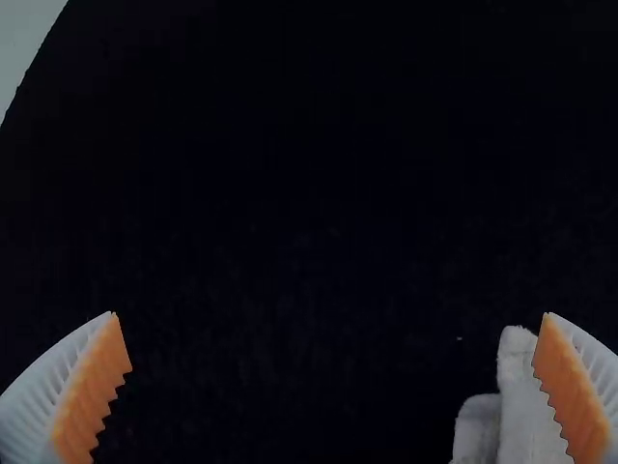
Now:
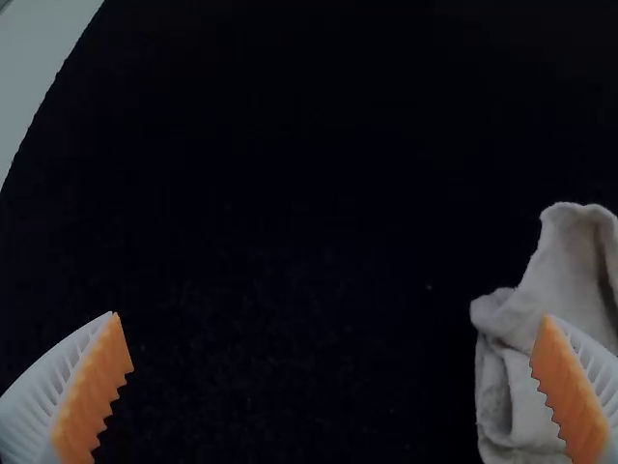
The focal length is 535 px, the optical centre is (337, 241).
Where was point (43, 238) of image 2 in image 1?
[8, 296]
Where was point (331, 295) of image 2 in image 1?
[346, 356]
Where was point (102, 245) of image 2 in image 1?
[72, 303]
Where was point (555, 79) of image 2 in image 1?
[578, 66]
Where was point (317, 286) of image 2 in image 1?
[328, 347]
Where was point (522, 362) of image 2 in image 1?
hidden
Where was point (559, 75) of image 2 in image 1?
[582, 62]
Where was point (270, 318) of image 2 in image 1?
[275, 390]
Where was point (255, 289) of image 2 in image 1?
[254, 354]
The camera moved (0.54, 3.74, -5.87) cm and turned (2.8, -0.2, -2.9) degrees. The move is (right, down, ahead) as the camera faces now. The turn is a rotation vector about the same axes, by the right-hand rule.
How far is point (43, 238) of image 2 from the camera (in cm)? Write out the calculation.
Same point in image 1: (8, 296)
Lens distortion: too large to triangulate
Depth ~ 31.6 cm
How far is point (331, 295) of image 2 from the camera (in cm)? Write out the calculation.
Same point in image 1: (346, 356)
Lens distortion: small
Without the rotation = (346, 356) rotated by (-2.8, 0.2, 2.9) degrees = (341, 384)
Parallax in y = 384 - 295 = 89 px
Pixels from centre = 384 - 241 = 143 px
Depth = (focal length * move down - pixels from centre * move ahead) / parallax = (535 * 3.74 - 143 * (-5.87)) / 89 = (2000.9 - (-839.41)) / 89 = 2840.31 / 89 = 31.9 cm
